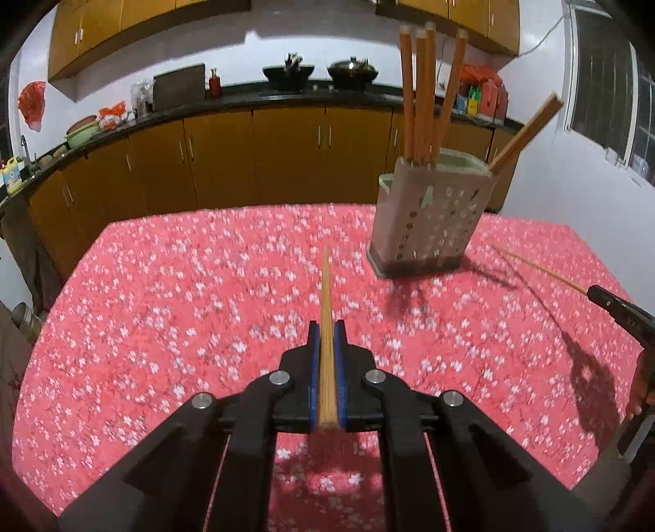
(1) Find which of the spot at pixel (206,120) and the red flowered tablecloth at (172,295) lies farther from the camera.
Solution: The spot at pixel (206,120).
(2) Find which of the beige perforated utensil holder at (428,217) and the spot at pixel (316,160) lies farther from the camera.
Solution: The spot at pixel (316,160).
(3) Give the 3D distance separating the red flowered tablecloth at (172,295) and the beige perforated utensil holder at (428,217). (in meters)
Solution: Approximately 0.303 m.
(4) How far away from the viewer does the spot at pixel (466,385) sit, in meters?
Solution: Approximately 0.192 m.
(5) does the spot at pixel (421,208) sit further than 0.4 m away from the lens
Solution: No.
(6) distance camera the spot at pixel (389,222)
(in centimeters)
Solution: Approximately 25.3 cm.
